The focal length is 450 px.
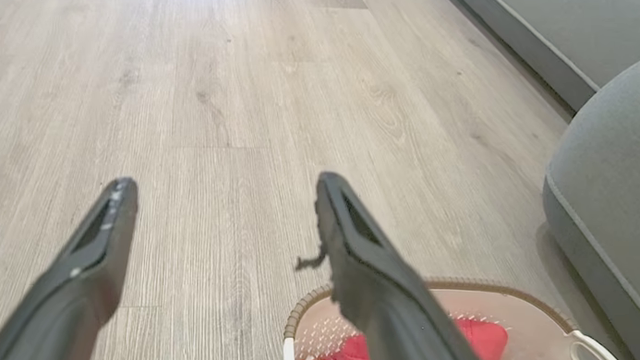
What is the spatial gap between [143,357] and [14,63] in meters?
0.726

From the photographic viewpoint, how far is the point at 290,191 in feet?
2.500

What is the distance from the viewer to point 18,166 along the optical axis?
682 millimetres

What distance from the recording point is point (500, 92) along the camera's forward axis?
42.77 inches

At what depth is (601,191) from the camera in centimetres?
62.3

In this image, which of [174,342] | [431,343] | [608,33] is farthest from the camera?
[608,33]

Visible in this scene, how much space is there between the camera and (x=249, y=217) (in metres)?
0.707

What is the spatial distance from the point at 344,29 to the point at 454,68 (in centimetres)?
29.7

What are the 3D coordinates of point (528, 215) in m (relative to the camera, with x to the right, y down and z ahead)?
(0.338, 0.055, 0.820)

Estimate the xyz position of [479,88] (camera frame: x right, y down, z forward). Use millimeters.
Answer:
(359, -214, 1086)

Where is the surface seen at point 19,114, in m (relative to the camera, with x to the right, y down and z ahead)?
(-0.568, -0.120, 0.761)

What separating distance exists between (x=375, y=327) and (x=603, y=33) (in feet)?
3.363

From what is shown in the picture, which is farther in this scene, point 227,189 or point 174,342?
point 227,189

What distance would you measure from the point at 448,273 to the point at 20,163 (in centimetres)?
70.2

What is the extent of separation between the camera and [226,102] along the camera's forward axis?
894 mm

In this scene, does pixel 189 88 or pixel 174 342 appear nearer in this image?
pixel 174 342

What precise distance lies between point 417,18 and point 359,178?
71.4 centimetres

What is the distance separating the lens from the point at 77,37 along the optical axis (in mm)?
969

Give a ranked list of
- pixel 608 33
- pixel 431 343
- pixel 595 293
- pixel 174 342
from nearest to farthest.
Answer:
pixel 431 343 < pixel 174 342 < pixel 595 293 < pixel 608 33

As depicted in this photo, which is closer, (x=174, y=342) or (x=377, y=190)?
(x=174, y=342)

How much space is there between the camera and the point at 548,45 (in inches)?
41.29

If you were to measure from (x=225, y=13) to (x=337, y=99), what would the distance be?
44.6 cm

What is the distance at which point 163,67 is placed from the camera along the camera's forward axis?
3.097 feet
